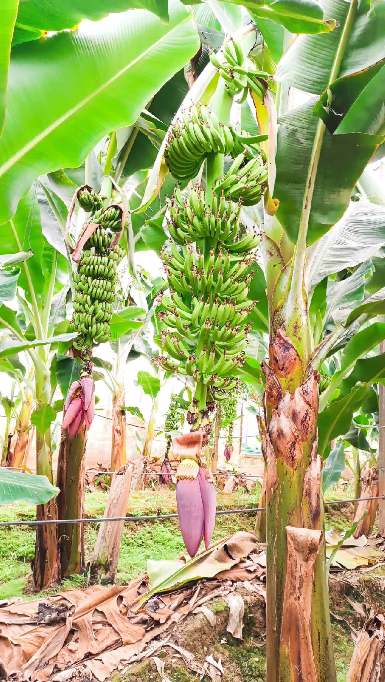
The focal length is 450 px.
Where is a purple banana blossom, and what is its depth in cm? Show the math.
Position in the image: (194, 494)
Edge pixels: (189, 434), (194, 555)
Size in pixels = √((194 - 189)² + (555 - 434)²) = 121 px
True size ≈ 32.4 cm
Depth = focal length × true size / size in pixels = 450 × 32.4 / 121 = 120.5 cm
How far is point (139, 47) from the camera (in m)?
1.714
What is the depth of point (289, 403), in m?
1.830
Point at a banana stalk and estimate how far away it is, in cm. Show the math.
Position in the image: (209, 275)
Edge pixels: (193, 553), (226, 37)
Size in pixels = √((226 - 193)² + (553 - 37)²) = 517 px
True size ≈ 162.9 cm
Depth = focal length × true size / size in pixels = 450 × 162.9 / 517 = 141.8 cm
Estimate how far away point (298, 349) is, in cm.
193.4
